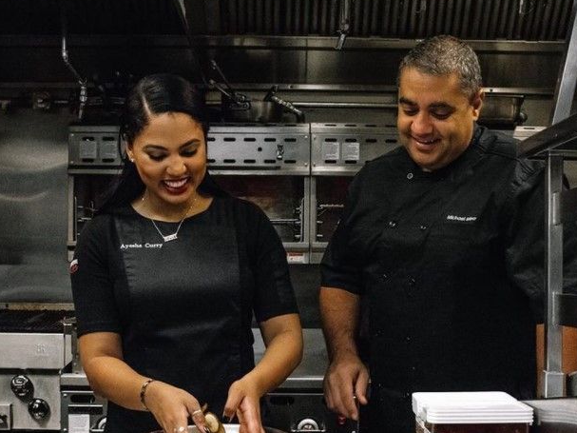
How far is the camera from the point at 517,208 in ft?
7.31

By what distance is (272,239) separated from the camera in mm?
2285

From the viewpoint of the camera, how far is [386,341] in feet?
7.82

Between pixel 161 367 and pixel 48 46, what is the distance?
275 centimetres

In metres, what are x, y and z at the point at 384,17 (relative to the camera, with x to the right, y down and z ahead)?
(0.50, -1.04, 4.25)

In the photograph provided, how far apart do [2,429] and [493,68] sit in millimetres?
3068

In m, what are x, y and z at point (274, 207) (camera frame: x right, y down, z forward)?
(-0.07, -0.04, 4.10)

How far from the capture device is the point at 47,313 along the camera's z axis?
419 cm

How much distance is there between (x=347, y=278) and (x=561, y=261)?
0.98 m

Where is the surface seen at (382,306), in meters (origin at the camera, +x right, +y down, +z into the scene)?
(0.28, 0.27, 2.38)

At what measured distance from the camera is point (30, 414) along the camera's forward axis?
3.59 metres

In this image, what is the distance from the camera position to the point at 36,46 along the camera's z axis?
14.4 feet

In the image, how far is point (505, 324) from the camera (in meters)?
2.27

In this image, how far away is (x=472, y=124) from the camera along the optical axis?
230 cm

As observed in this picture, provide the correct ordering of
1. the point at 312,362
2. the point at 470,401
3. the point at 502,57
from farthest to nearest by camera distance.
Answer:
1. the point at 502,57
2. the point at 312,362
3. the point at 470,401

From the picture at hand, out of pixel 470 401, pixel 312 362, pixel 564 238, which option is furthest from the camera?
pixel 312 362

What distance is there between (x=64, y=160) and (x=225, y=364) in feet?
8.49

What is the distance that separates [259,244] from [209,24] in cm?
228

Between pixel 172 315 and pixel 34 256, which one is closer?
pixel 172 315

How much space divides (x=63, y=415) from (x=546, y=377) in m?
2.44

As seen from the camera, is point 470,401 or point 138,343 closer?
point 470,401

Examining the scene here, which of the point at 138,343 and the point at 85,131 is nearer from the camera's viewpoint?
the point at 138,343

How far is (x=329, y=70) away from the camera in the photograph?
4398 mm
